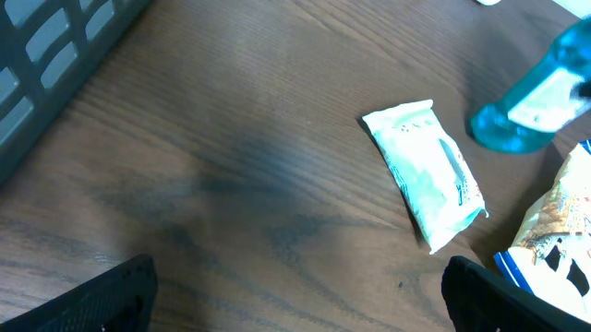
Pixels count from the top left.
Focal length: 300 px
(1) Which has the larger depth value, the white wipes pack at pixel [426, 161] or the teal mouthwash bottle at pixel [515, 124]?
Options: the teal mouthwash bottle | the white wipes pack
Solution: the teal mouthwash bottle
